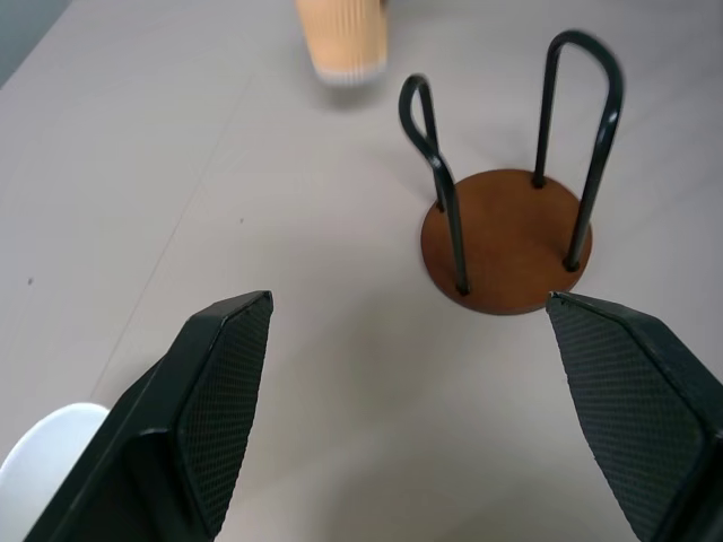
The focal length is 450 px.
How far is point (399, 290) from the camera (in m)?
0.295
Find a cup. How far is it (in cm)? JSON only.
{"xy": [345, 31], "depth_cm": 28.9}
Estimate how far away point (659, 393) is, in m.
0.066
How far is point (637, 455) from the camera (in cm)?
7.1
